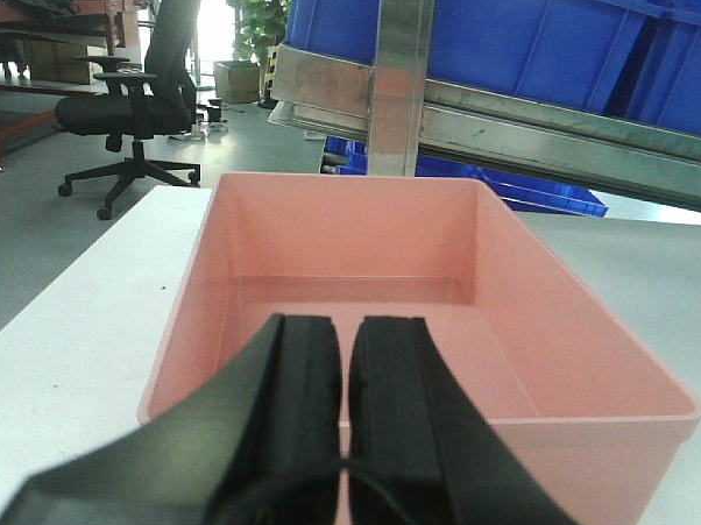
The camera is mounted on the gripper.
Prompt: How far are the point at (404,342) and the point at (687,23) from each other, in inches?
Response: 32.6

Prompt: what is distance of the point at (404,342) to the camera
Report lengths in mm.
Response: 100

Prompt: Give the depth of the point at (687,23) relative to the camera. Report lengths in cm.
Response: 73.7

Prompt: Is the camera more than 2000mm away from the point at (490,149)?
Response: no

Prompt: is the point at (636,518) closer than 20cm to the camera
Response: no

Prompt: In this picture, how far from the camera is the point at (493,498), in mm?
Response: 64

